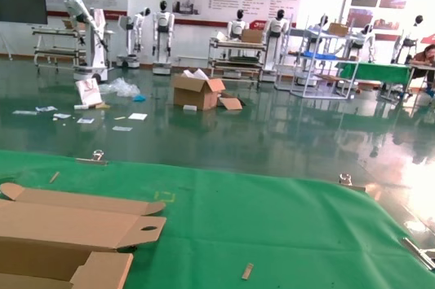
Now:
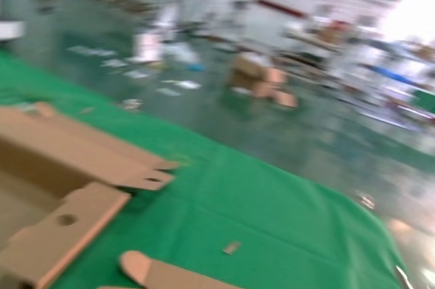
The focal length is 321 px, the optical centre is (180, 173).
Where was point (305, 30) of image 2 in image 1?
[228, 37]
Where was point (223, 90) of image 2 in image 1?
[172, 112]
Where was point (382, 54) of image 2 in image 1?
[302, 40]
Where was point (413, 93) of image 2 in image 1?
[340, 66]
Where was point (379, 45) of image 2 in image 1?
[297, 33]
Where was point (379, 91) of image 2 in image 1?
[310, 73]
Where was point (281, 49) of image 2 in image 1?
[212, 59]
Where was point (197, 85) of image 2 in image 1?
[147, 114]
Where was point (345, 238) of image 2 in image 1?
[345, 223]
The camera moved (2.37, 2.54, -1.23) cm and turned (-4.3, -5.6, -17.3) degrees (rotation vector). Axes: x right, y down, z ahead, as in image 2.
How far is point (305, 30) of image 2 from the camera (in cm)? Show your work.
Same point in image 1: (228, 37)
Lens distortion: small
Without the rotation = (228, 37) rotated by (4.3, 5.6, 17.3) degrees = (307, 31)
Parallax in x = 307 − 305 = 2 px, too small to triangulate
Estimated depth ≈ 514.9 cm
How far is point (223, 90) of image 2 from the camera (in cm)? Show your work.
Same point in image 1: (172, 112)
Lens distortion: small
Without the rotation = (172, 112) rotated by (4.3, 5.6, 17.3) degrees = (226, 92)
Parallax in x = 226 − 223 = 3 px, too small to triangulate
Estimated depth ≈ 393.9 cm
